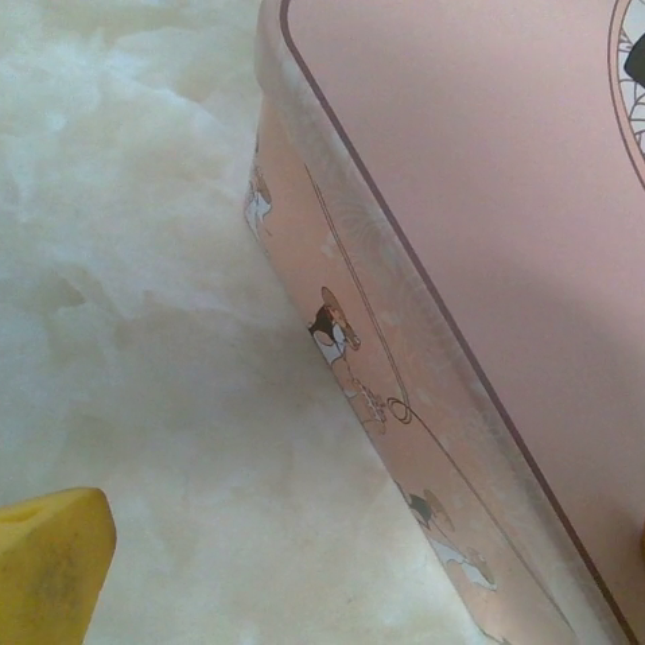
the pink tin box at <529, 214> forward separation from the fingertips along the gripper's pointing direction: 34 mm
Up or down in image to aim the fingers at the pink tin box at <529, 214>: up
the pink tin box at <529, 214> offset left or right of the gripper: right 30 mm
